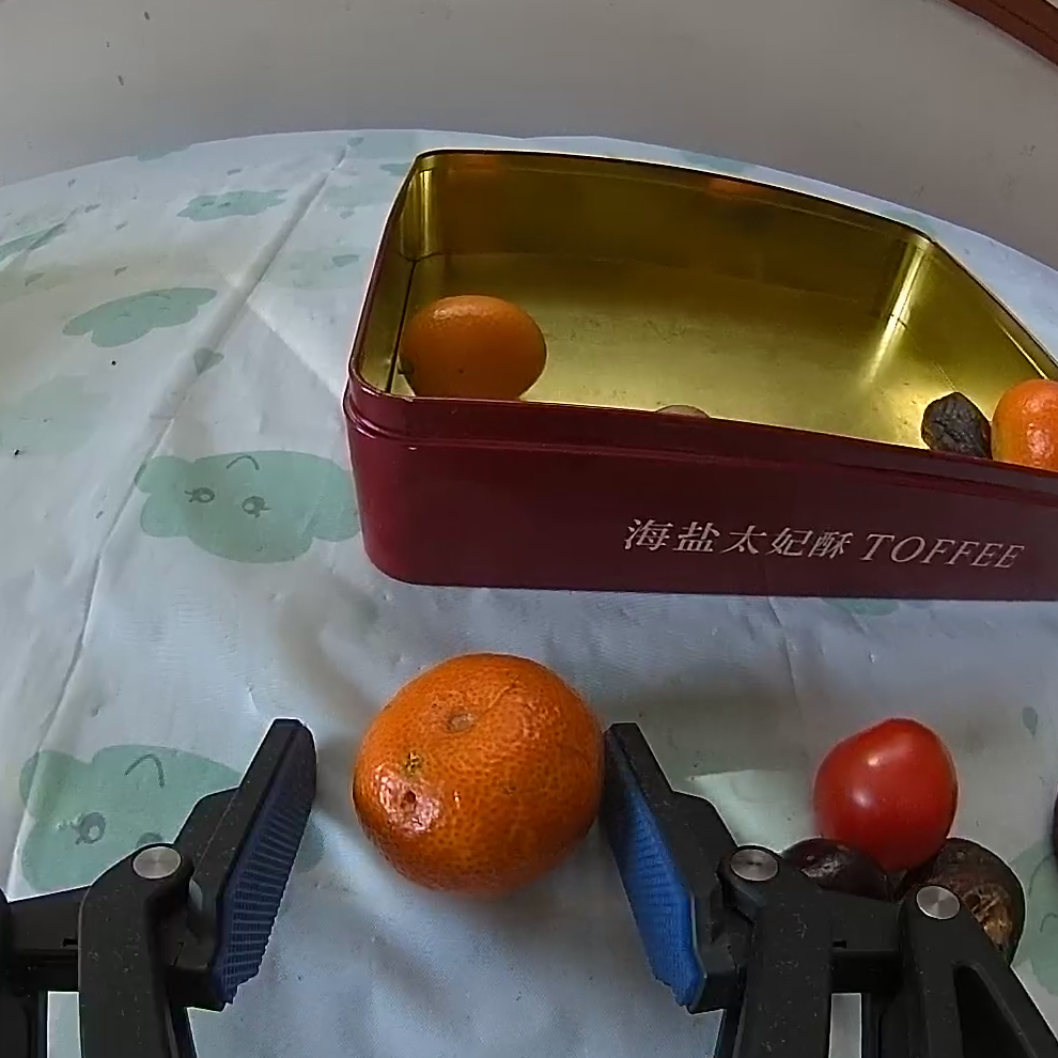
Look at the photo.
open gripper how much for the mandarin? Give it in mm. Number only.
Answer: 41
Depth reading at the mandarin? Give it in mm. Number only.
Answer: 93
